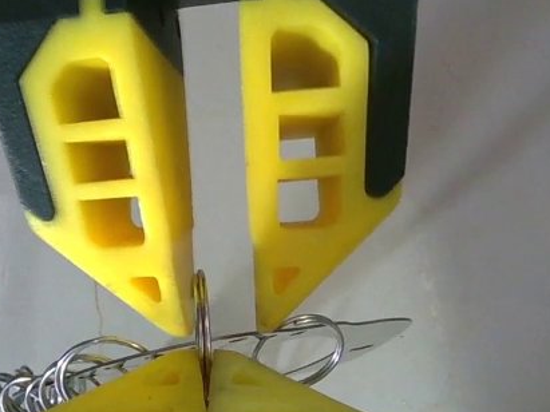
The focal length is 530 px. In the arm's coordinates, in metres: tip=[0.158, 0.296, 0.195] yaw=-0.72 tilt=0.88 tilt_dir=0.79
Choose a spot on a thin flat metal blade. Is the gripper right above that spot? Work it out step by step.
Thin flat metal blade: pixel (363, 335)
Going straight down, the gripper lands at: (174, 403)
Gap right in the image ≈ 0.101 m
Gap up in the image ≈ 0.035 m
Image right, in the arm's axes = (cos(yaw), sin(yaw)) = (cos(-0.72), sin(-0.72)) = (0.752, -0.659)
Image up, in the arm's axes = (-sin(yaw), cos(yaw)) = (0.659, 0.752)
Move = gap right · image right + gap up · image up = 0.101 · (0.752, -0.659) + 0.035 · (0.659, 0.752) = (0.099, -0.040) m
Goal = tip + move = (0.158, 0.296) + (0.099, -0.040) = (0.257, 0.256) m
Distance to move = √(0.099² + (-0.040)²) = 0.107 m
Lined up (within 0.02 m)? 0.107 ≥ 0.02, so no
